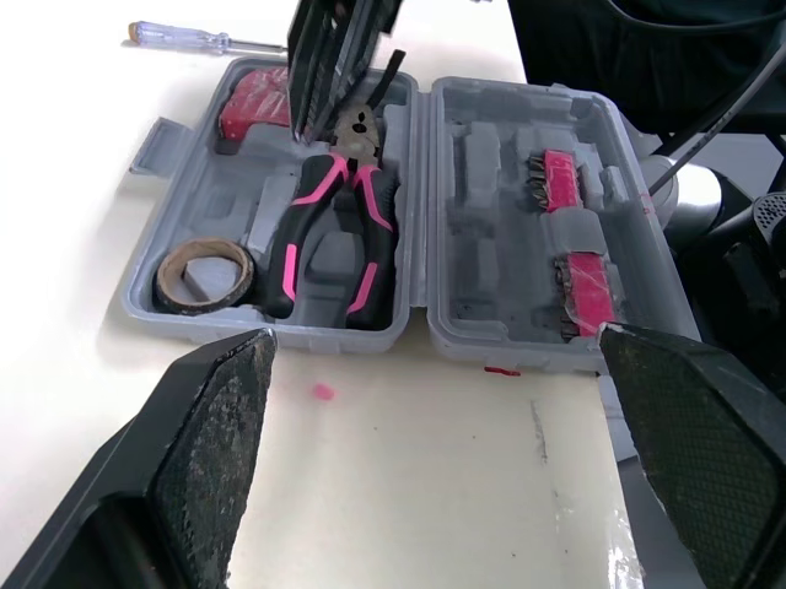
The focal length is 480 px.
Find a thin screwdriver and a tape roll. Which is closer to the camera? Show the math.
Thin screwdriver: pixel (145, 33), depth ≈ 33.0 cm
Tape roll: pixel (170, 270), depth ≈ 21.6 cm
Comparison: 21.6 < 33.0
Closer to the camera: tape roll
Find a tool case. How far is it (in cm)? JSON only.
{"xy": [479, 248], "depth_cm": 24.5}
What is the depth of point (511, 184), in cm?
27.3
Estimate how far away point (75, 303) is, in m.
0.209
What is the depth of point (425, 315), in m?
0.226
